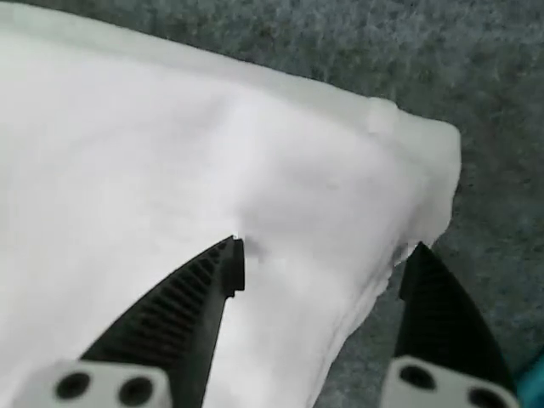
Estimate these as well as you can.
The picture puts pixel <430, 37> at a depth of 11.6 cm.
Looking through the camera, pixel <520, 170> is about 13.3 cm away.
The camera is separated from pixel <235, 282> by 12.8 cm.
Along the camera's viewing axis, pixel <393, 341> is 16.8 cm out.
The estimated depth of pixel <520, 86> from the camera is 12.1 cm.
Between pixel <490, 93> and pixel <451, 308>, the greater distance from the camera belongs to pixel <490, 93>.
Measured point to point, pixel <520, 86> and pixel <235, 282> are 11.0 cm apart.
